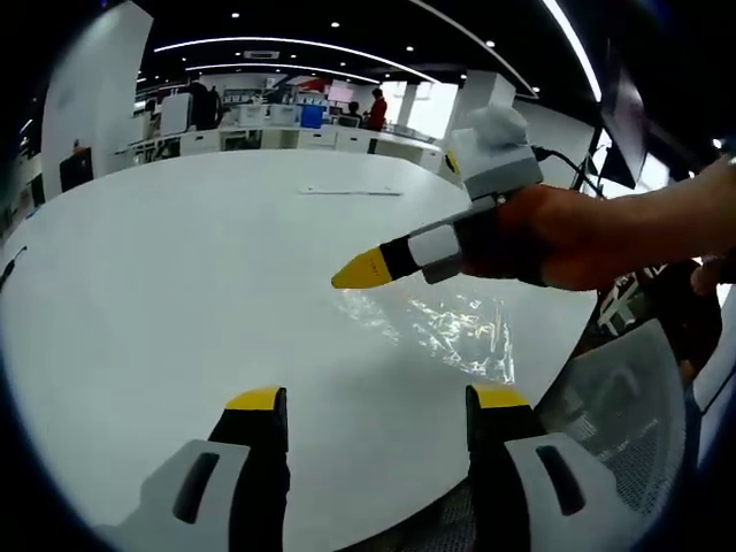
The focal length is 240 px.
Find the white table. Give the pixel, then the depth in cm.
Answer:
(173, 265), 25.4 cm

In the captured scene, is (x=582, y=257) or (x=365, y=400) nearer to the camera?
(x=582, y=257)

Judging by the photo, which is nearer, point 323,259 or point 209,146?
point 323,259

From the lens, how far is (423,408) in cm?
19.7

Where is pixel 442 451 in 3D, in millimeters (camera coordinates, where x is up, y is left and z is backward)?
(-149, -58, -164)

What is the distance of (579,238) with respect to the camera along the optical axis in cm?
12.6

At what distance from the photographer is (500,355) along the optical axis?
0.27 m

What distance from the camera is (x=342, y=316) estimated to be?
268mm

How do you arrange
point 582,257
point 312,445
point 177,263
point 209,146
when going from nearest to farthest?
point 582,257, point 312,445, point 177,263, point 209,146

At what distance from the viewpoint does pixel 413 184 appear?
0.83 meters

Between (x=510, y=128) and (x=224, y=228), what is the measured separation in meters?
0.42

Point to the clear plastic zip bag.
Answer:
[460, 328]

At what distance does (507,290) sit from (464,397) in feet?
0.85

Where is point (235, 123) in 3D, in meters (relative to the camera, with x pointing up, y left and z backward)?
(1.521, 1.369, -1.749)

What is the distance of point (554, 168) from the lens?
3.35 meters

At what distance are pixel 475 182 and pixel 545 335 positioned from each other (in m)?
0.31

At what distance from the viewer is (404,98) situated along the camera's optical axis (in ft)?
17.23

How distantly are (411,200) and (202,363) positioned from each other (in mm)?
628

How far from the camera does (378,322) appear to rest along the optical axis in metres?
0.27
